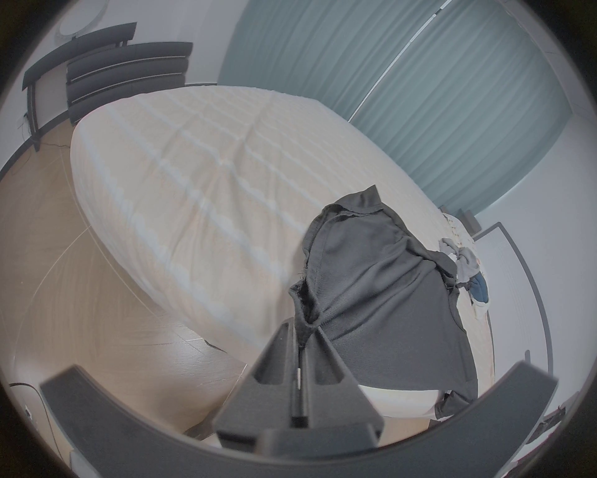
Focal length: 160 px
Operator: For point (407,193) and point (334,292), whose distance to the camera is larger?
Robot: Comparing point (334,292) and point (407,193), the more distant object is point (407,193).
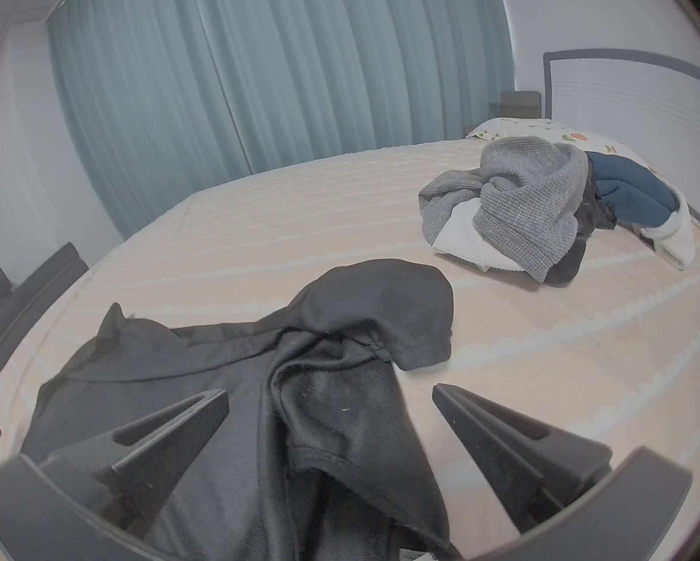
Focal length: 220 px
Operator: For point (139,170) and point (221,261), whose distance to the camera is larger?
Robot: Comparing point (221,261) and point (139,170), the more distant object is point (139,170).
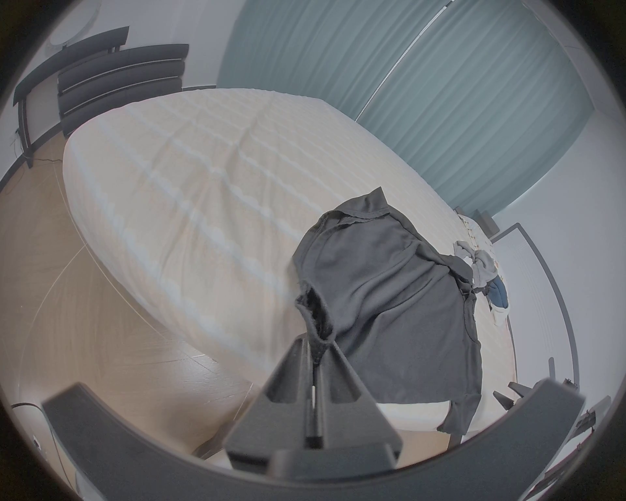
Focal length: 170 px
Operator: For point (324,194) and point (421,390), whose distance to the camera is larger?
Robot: Comparing point (421,390) and point (324,194), the more distant object is point (324,194).
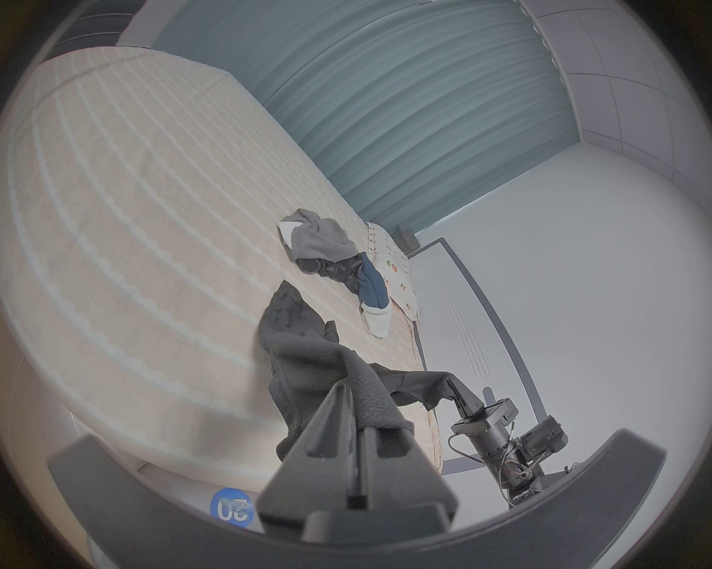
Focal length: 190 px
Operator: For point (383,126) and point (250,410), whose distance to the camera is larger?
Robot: Comparing point (250,410) and point (383,126), the more distant object is point (383,126).
